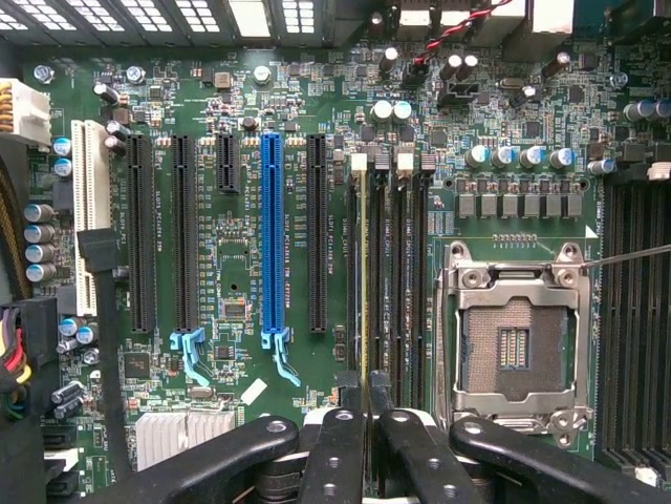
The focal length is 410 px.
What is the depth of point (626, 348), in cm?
20.3
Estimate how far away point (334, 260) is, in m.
0.199
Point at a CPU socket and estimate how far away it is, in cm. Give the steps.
Pixel: (514, 328)
Edge pixels: (444, 343), (588, 345)
Size in pixels = √((588 - 444)² + (345 - 343)²) = 144 px
Real size ≈ 7.3 cm
Depth = focal length × real size / size in pixels = 410 × 7.3 / 144 = 20.8 cm
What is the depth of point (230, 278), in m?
0.199
